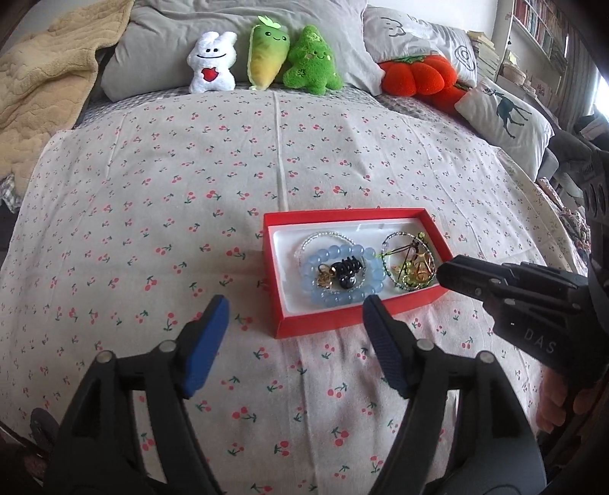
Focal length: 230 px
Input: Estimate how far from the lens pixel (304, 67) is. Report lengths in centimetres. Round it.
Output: Approx. 46 cm.
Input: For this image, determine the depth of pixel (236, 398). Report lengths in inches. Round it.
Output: Approx. 6 in.
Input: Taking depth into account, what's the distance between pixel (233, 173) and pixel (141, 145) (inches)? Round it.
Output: Approx. 7 in.
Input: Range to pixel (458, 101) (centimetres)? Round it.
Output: Approx. 58 cm.
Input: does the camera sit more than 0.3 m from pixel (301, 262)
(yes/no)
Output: No.
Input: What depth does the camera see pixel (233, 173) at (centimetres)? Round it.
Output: Approx. 29 cm.
